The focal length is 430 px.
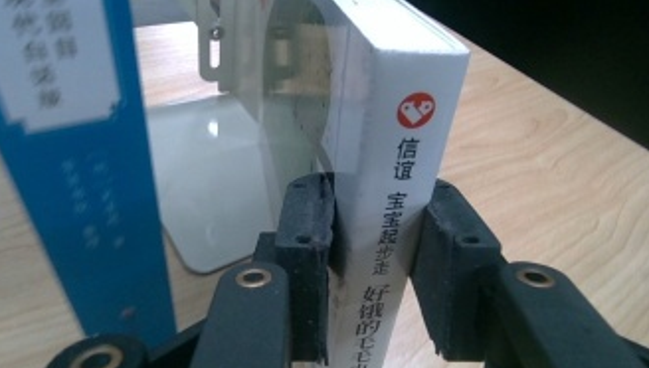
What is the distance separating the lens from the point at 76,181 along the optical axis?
9.2 centimetres

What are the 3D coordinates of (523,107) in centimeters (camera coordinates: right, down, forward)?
(17.5, -6.7, 37.8)

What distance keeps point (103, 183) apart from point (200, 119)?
19.3cm

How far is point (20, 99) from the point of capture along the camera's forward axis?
76 mm

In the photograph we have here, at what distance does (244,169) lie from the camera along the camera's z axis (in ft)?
0.84

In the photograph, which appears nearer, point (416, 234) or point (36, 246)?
point (416, 234)

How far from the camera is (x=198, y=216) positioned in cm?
22.4

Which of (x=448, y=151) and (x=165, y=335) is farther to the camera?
(x=448, y=151)

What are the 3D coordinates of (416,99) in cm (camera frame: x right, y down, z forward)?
(1.5, -1.4, 7.2)

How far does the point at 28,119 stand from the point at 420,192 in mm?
75

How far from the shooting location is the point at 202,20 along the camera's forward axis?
26.6 centimetres

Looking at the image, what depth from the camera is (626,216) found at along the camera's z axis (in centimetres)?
29.1

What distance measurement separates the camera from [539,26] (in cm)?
101.6

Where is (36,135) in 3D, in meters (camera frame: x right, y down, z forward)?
(-0.055, -0.009, 0.081)

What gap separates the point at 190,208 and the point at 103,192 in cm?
13.1

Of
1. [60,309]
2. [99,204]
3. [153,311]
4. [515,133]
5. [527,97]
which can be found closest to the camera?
[99,204]

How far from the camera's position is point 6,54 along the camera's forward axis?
7.0 centimetres

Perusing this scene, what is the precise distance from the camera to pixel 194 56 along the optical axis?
34.2cm

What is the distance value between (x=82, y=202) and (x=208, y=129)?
0.18 m

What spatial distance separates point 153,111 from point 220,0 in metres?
0.08

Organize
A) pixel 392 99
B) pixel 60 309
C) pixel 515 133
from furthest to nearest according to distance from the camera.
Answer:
pixel 515 133 > pixel 60 309 > pixel 392 99

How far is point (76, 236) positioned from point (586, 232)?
0.930 ft
